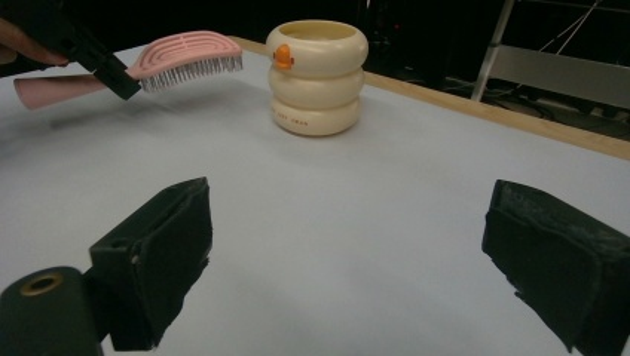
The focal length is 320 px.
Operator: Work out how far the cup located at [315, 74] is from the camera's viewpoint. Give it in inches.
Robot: Estimated at 11.8 inches.
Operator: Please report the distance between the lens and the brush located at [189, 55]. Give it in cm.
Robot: It's 34.5 centimetres away.
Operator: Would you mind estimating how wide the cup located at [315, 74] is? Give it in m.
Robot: I'd say 0.096 metres.
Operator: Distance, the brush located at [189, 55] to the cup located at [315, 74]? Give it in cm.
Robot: My estimate is 14.7 centimetres.
